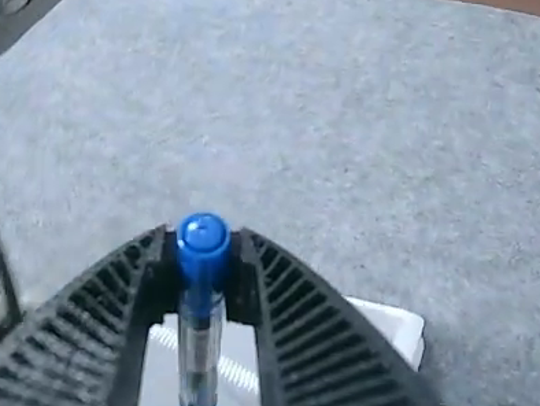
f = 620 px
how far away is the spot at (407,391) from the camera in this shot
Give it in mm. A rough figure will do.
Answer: 90
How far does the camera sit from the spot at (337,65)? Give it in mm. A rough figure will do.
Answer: 501
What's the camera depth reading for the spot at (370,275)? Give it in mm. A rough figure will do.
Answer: 403
